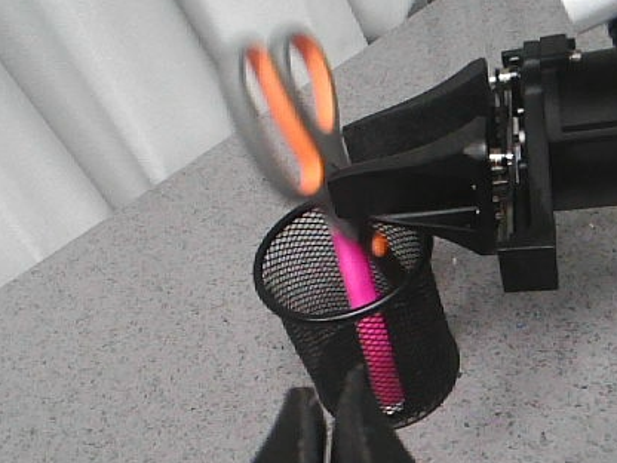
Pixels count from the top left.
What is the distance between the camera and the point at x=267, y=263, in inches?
14.3 inches
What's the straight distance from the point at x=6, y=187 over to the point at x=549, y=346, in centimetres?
37.9 centimetres
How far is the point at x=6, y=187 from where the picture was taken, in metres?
0.525 metres
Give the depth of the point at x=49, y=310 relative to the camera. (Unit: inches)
21.1 inches
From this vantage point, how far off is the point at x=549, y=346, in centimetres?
38.4 centimetres
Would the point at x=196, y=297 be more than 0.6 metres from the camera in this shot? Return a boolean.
False
